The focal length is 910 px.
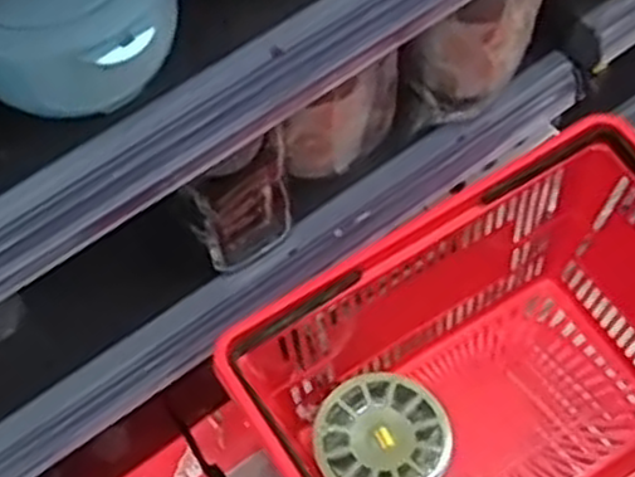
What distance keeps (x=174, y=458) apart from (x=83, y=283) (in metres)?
0.358

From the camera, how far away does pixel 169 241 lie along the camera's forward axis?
2.693 ft

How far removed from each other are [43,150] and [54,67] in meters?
0.074

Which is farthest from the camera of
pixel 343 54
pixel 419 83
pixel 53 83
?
pixel 419 83

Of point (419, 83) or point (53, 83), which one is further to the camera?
point (419, 83)

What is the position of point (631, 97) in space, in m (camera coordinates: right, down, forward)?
(0.440, -0.195, 1.315)

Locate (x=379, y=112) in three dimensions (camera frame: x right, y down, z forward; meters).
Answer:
(0.059, -0.119, 0.892)

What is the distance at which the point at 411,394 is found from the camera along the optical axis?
0.973 m

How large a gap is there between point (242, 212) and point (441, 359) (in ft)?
1.253

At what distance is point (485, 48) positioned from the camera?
862 mm

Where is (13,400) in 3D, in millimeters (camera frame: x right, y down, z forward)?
(-289, 154, 845)

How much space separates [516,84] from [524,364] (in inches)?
12.93

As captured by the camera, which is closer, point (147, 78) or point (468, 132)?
point (147, 78)

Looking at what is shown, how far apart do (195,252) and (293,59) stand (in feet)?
0.641

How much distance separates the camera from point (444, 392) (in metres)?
1.065

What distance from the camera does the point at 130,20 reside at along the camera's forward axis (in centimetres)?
56.6

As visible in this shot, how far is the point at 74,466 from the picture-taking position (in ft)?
3.525

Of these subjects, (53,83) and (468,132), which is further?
(468,132)

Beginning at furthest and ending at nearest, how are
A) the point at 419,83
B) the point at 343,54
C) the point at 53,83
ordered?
the point at 419,83, the point at 343,54, the point at 53,83

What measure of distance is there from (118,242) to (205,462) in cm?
40.1

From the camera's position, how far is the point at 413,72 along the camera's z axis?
2.988ft

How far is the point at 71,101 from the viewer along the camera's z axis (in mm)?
592

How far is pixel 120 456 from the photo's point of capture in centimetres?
109.7
